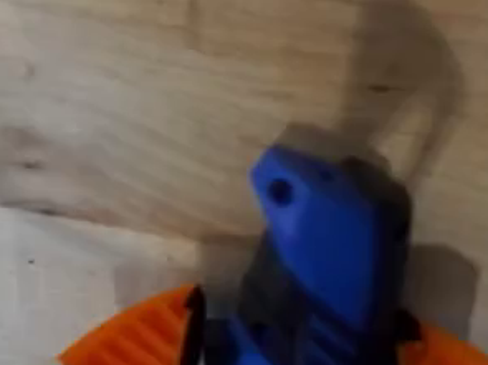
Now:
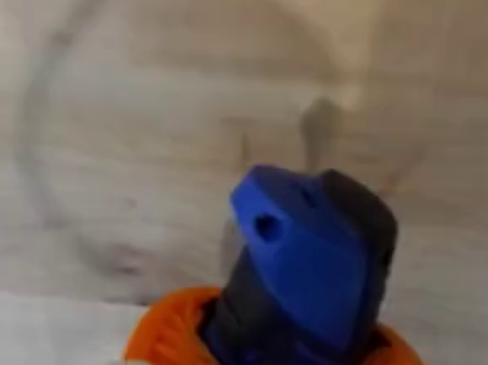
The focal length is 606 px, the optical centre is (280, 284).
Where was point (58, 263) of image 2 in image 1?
out of view
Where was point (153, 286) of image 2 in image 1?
[61, 189]
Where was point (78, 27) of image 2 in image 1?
out of view
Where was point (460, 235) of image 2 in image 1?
[478, 154]
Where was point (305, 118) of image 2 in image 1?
out of view
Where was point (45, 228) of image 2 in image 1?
out of view
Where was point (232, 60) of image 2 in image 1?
out of view
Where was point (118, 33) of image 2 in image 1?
out of view
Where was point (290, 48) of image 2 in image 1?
out of view
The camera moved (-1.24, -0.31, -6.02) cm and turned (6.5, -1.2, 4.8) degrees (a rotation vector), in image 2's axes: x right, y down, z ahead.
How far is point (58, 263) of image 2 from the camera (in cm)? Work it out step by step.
Same point in image 1: out of view, so can't triangulate
Depth by eye ≈ 24.2 cm
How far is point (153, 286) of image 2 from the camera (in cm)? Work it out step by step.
Same point in image 1: (61, 189)
Lens distortion: small
With the camera's turn undone = (61, 189) rotated by (-6.5, 1.2, -4.8) degrees = (73, 277)
Parallax in x = 73 - 153 = -80 px
Pixels from centre = 73 - 280 = -207 px
Depth = (focal length * move right - pixels from centre * move ahead) / parallax = (606 * (-1.24) - (-207) * (-6.02)) / (-80) = (-751.44 - 1246.14) / (-80) = -1997.58 / (-80) = 25.0 cm
